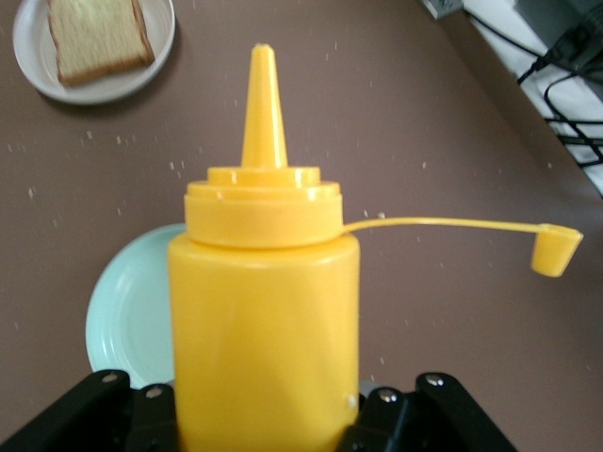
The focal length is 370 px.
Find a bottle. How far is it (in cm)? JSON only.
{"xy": [265, 261], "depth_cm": 7.7}
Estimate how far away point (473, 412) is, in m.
0.09
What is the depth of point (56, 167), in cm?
43.1
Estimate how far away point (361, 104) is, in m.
0.43
